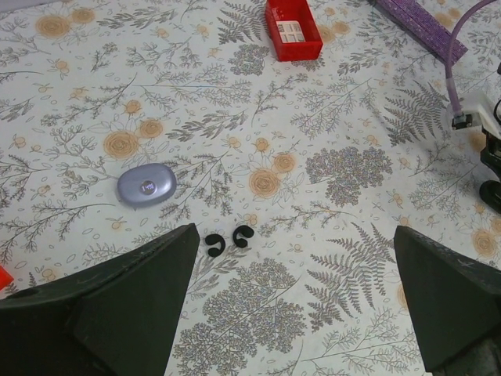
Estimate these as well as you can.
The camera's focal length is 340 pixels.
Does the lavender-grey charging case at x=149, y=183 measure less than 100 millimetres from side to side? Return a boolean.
true
